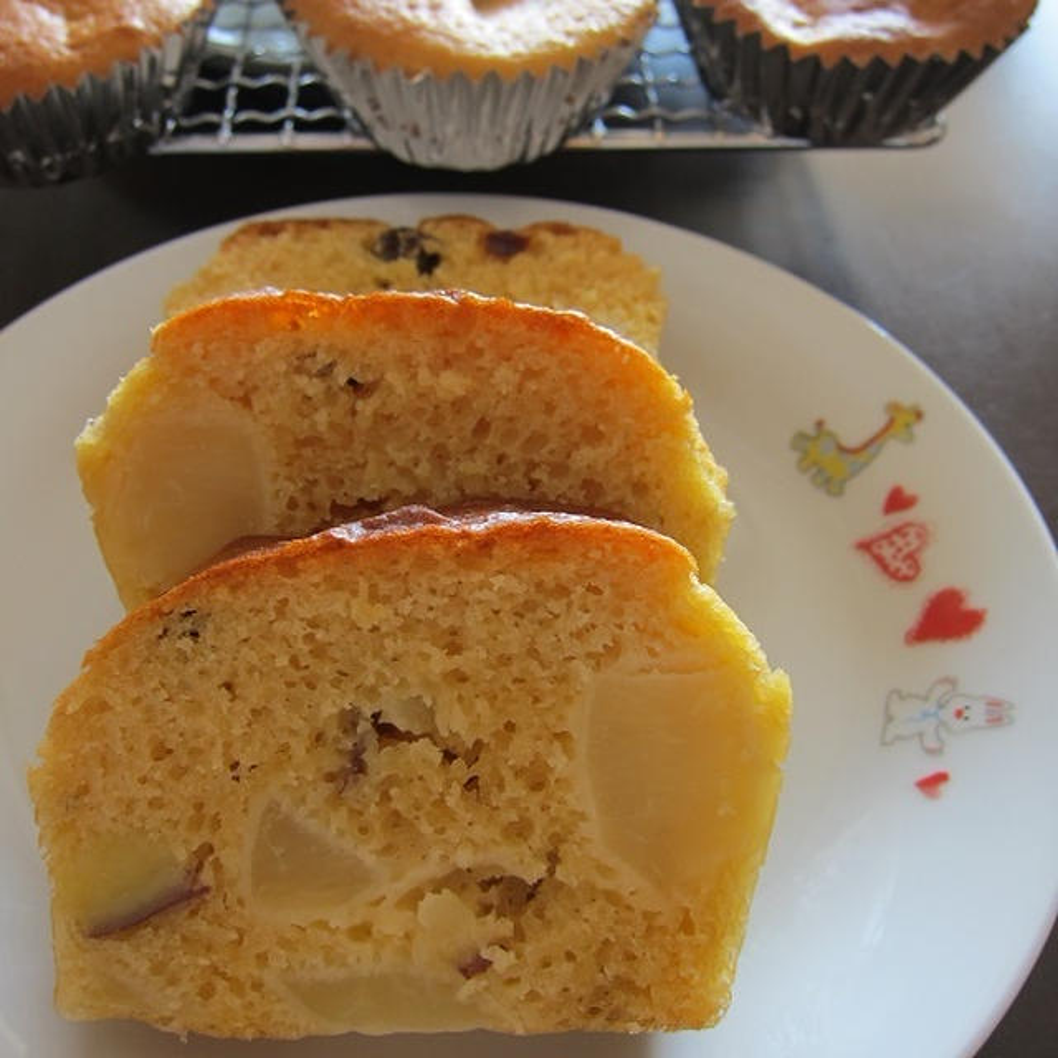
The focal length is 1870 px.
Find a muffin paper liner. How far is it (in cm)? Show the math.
Position in the image: (470, 108)
Opposite edges: (341, 98), (602, 104)
Size in the image = √((602 − 341)² + (104 − 98)²) = 261 px
Actual size ≈ 5.2 cm
Distance = focal length × actual size / size in the image = 1870 × 5.2 / 261 = 37.3 cm
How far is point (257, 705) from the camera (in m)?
0.253
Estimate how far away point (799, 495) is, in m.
0.339
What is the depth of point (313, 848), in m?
0.258
